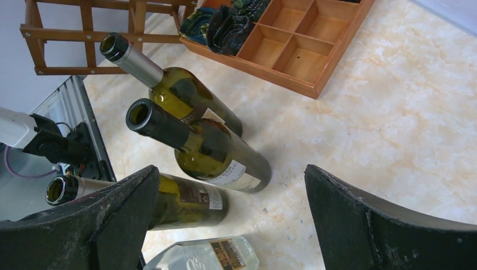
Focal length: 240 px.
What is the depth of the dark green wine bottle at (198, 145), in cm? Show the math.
Actual span ≈ 6.7 cm
Endpoints: (181, 168), (217, 121)
Span in pixels = √((217 − 181)² + (168 − 121)²) = 59 px
Depth = focal length × actual span ÷ span in pixels = 240 × 6.7 ÷ 59 = 27.3 cm
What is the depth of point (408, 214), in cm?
7.8
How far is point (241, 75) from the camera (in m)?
0.529
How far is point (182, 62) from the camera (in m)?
0.609
